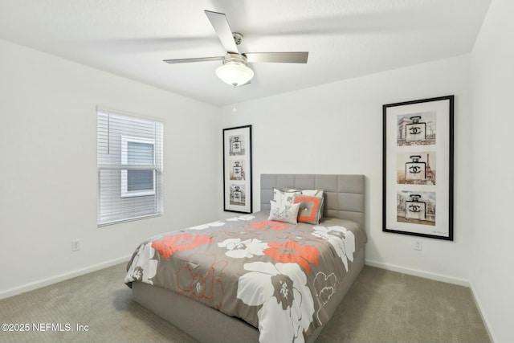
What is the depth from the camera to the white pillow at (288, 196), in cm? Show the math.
Edge pixels: (273, 191), (301, 192)
Physical size across the view ≈ 37.9 cm
Size in pixels = √((301 - 273)² + (192 - 191)²) = 28 px
Focal length ≈ 240 px
Depth = focal length · physical size / size in pixels = 240 · 37.9 / 28 = 324.9 cm
